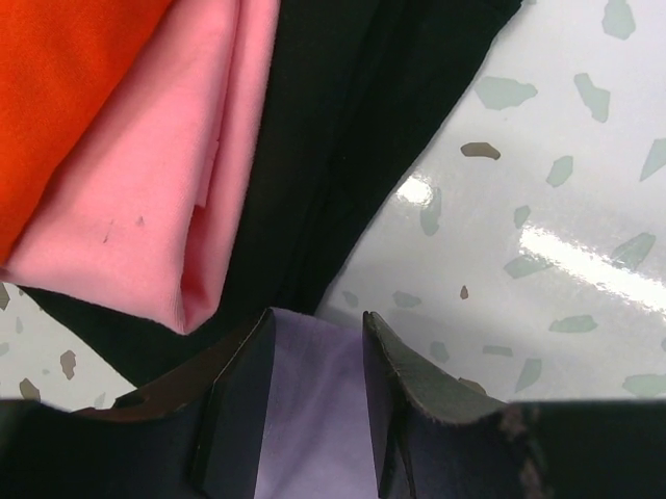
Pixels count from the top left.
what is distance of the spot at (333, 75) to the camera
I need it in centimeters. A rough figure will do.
Approx. 13 cm
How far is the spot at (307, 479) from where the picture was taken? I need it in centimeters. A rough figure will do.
Approx. 18 cm
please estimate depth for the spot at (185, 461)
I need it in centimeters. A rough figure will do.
Approx. 6 cm
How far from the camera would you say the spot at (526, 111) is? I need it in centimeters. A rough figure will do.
Approx. 14 cm
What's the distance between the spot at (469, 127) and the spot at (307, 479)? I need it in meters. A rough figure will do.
Approx. 0.17 m
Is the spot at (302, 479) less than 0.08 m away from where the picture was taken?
No
